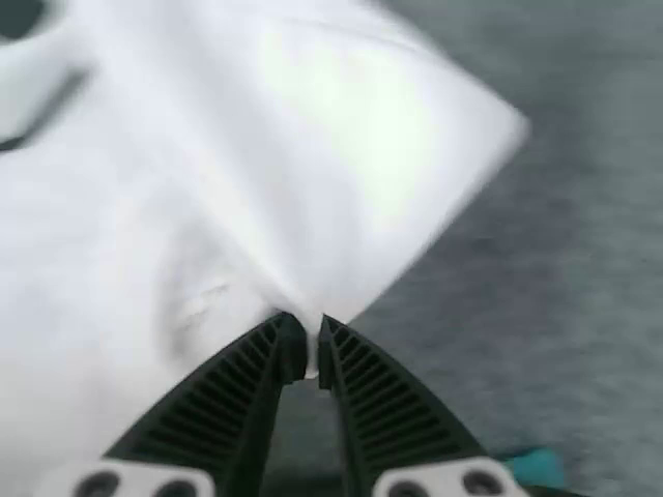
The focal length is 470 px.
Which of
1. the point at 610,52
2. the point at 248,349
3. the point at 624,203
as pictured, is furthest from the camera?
the point at 624,203

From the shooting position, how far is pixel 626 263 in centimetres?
23.7

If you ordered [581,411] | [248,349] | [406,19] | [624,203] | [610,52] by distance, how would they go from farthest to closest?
1. [581,411]
2. [624,203]
3. [610,52]
4. [406,19]
5. [248,349]

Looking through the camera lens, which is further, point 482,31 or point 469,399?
point 469,399

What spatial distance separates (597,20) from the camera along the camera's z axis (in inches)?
7.71

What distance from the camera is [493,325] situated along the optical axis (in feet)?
0.763

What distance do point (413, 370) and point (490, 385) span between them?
1.79 inches

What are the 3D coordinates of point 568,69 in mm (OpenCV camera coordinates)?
(96, -76, 199)

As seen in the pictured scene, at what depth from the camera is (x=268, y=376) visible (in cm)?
10.4

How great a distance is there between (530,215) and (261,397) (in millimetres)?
165

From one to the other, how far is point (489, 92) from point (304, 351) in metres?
0.133

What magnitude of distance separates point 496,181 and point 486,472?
0.512ft

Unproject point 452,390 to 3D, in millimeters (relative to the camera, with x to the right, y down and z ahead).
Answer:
(57, 73, 240)

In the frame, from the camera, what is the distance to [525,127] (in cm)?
20.3

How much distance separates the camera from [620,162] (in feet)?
0.717

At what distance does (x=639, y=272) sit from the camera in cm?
24.1

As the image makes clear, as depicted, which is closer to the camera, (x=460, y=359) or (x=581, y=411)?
(x=460, y=359)

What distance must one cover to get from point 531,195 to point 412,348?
0.298 feet

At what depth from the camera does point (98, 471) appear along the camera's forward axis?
72 millimetres

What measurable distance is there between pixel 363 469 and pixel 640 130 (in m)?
0.212

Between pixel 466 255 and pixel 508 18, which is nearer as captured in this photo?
pixel 508 18

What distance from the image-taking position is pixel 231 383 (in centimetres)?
9.9

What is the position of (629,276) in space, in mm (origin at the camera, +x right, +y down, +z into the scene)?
(147, 14, 240)
